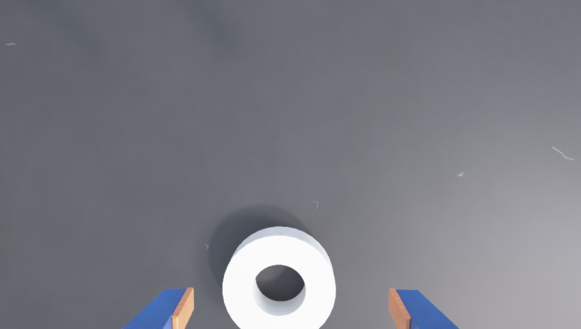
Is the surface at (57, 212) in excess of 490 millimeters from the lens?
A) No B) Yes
A) No
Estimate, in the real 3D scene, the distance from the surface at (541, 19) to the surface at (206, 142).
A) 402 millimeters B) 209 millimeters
B) 209 millimeters
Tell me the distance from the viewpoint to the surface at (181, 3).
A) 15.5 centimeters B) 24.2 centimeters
B) 24.2 centimeters
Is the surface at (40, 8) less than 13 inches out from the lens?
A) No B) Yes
B) Yes
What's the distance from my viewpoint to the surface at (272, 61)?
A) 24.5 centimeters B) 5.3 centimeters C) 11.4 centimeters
A) 24.5 centimeters
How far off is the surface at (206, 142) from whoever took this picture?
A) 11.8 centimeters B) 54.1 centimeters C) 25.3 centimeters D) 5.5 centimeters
C) 25.3 centimeters
